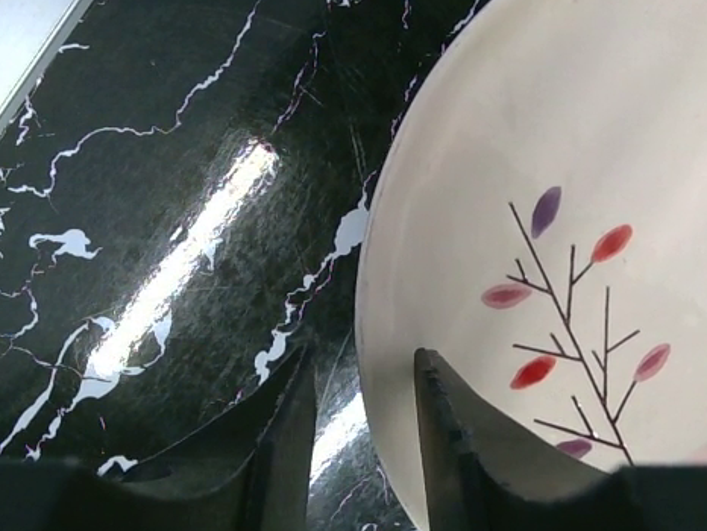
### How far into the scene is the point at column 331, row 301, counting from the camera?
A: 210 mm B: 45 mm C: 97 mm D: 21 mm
A

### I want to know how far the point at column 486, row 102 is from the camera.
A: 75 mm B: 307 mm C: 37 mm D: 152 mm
D

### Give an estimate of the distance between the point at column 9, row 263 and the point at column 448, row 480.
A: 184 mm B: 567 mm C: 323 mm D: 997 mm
A

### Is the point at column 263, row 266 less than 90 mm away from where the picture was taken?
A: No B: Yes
A

